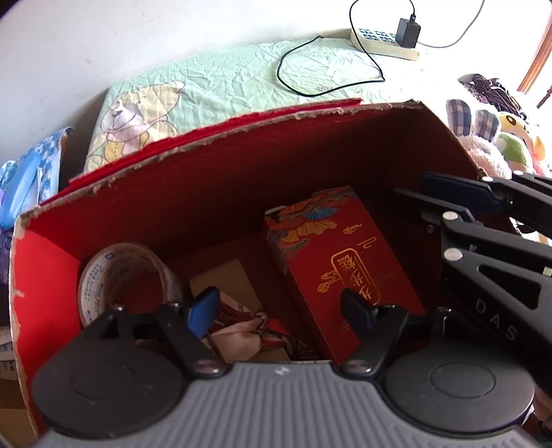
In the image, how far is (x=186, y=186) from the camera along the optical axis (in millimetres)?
146

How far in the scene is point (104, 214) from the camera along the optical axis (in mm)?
133

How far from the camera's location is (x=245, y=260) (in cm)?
22.3

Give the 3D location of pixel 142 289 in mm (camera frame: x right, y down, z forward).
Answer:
(-130, 54, 205)

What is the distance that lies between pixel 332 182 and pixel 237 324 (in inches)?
5.20

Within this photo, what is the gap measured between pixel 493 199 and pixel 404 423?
132 millimetres

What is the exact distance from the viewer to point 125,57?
34.7 cm

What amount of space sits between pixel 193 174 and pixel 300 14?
515 mm

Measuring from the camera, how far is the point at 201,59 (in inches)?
15.76

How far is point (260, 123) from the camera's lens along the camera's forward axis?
0.414 feet

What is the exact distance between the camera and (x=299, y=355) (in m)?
0.168

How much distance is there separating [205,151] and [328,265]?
112 mm

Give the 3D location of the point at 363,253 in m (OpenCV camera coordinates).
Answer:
(0.058, 0.017, 0.185)

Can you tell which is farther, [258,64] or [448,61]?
[448,61]

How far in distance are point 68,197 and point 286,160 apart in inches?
5.40

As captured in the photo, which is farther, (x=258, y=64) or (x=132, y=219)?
(x=258, y=64)

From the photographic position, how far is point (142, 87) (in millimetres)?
360

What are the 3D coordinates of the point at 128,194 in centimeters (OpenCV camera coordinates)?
(-9.1, -2.1, 12.8)

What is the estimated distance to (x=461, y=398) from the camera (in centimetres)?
4.0

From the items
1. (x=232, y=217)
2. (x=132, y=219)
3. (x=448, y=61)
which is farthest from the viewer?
(x=448, y=61)

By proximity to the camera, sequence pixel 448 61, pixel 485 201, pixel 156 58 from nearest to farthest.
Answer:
1. pixel 485 201
2. pixel 156 58
3. pixel 448 61

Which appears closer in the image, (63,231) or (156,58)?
(63,231)
